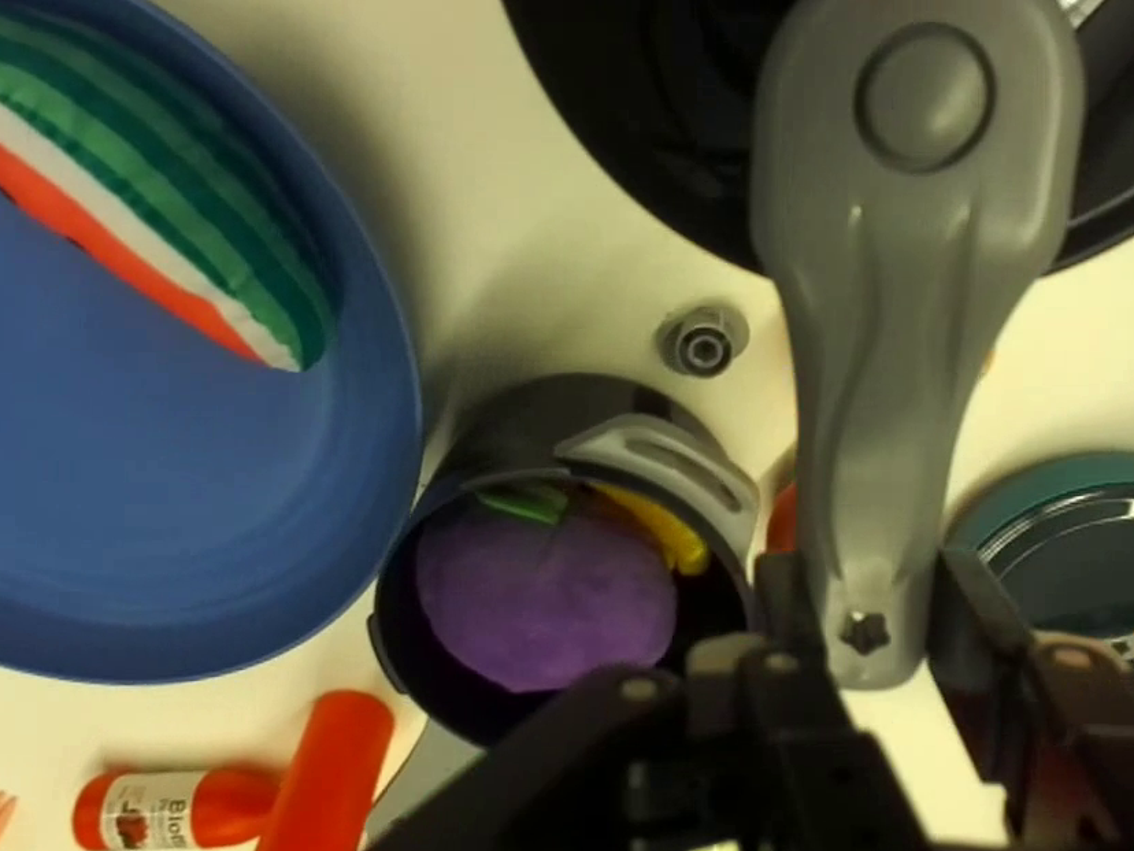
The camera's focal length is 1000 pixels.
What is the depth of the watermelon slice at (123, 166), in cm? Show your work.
Actual size ~ 5.3 cm
Endpoints: (71, 240), (182, 84)
Size in the image = sqrt((182 - 71)**2 + (240 - 84)**2) = 191 px
Distance = focal length * actual size / size in the image = 1000 * 5.3 / 191 = 27.7 cm
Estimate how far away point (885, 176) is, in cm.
12.9
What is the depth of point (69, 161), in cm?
26.1
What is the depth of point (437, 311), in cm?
33.8
